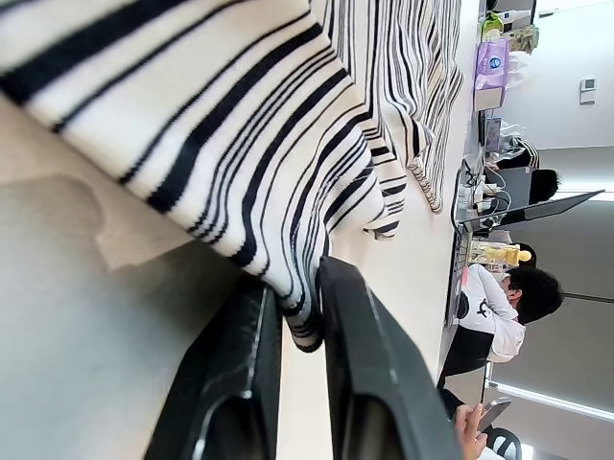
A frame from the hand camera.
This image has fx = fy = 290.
How far is point (107, 299) from me, looking through this camera? Answer: Point (107, 299) lies at roughly 6.4 centimeters from the camera.
Does point (184, 41) fall at a range of less than 2.9 centimeters from the camera? Reply YES or NO. Answer: NO
How far off is point (107, 299) from point (118, 441)? Answer: Point (118, 441) and point (107, 299) are 3.5 centimeters apart.
Which of point (320, 176) or point (144, 218) is the shorter distance from the camera? Answer: Measured from the camera, the closer of point (320, 176) and point (144, 218) is point (144, 218).
Find the real distance, not the image one, between point (154, 63) and point (320, 176). Answer: Between point (154, 63) and point (320, 176), the distance is 5.2 centimeters.
What's the distance from my viewpoint to point (118, 441)? Answer: Measured from the camera, point (118, 441) is 6.9 centimeters away.
